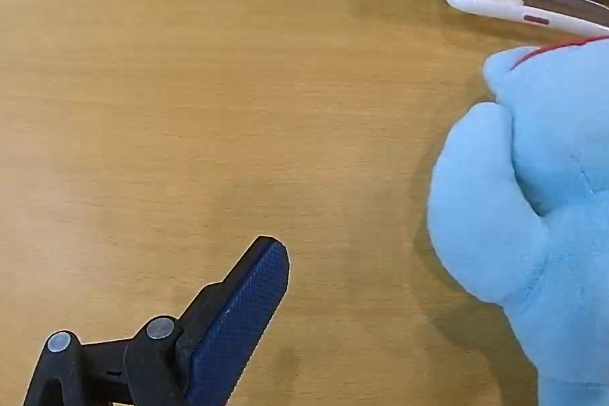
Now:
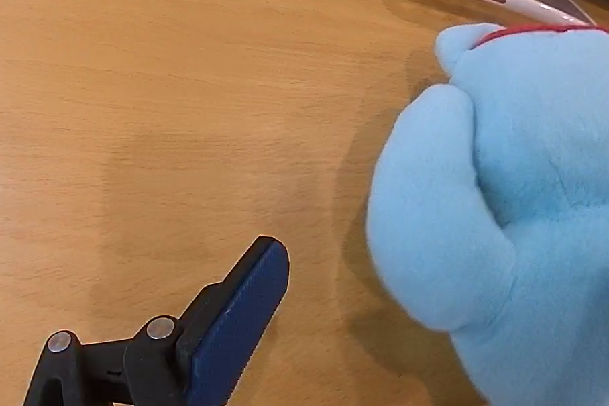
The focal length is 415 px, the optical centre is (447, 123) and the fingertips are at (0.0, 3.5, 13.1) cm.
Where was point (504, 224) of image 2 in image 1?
[543, 212]
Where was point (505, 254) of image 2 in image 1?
[539, 237]
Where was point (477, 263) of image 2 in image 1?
[515, 247]
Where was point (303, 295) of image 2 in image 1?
[381, 285]
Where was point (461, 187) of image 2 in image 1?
[501, 184]
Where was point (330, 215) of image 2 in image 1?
[404, 216]
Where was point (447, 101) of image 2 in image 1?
[487, 116]
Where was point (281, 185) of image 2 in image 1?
[360, 196]
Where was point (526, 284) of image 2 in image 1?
[558, 262]
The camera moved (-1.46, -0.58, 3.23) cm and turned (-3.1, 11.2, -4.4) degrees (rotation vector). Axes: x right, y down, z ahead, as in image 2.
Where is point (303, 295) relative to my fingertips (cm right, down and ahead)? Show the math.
Same point in image 1: (381, 285)
Lens distortion: too large to triangulate
Depth: about 14.9 cm
Right of the camera: about -5.8 cm
Down from the camera: about 6.9 cm
From the fingertips = (right, down, depth) - fingertips = (-5.8, 6.9, 14.9) - (0.0, 3.5, 13.1) = (-5.8, 3.4, 1.8) cm
Between the fingers? no
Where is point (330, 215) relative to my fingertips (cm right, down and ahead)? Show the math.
Same point in image 1: (404, 216)
Lens distortion: small
Without the rotation = (404, 216) rotated by (3.1, -11.2, 4.4) degrees = (314, 189)
Disparity in y = 189 - 215 = -26 px
Pixels from centre = 189 - 123 = 66 px
Depth = (focal length * move down - pixels from centre * move ahead) / disparity = (415 * (-0.58) - 66 * 3.23) / (-26) = (-240.7 - 213.18) / (-26) = -453.88 / (-26) = 17.5 cm
Right of the camera: about -5.1 cm
Down from the camera: about 4.1 cm
From the fingertips = (right, down, depth) - fingertips = (-5.1, 4.1, 17.5) - (0.0, 3.5, 13.1) = (-5.1, 0.6, 4.4) cm
Between the fingers? no
